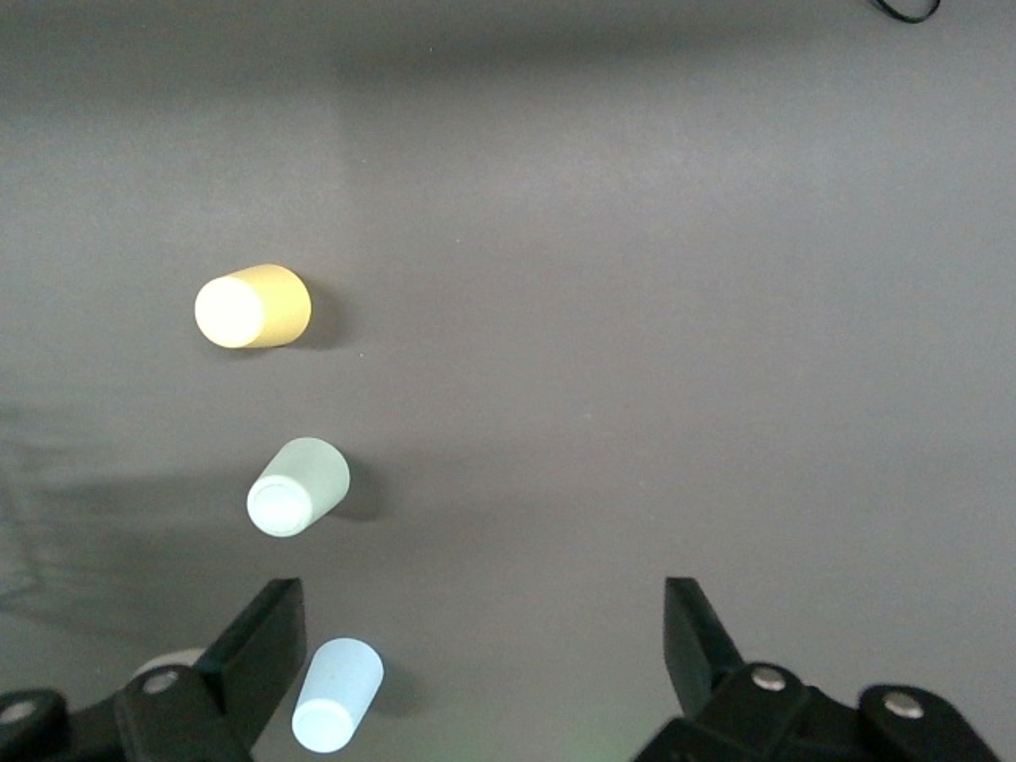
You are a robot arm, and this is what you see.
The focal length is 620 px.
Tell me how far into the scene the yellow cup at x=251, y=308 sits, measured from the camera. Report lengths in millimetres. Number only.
490

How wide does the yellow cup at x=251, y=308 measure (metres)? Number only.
0.099

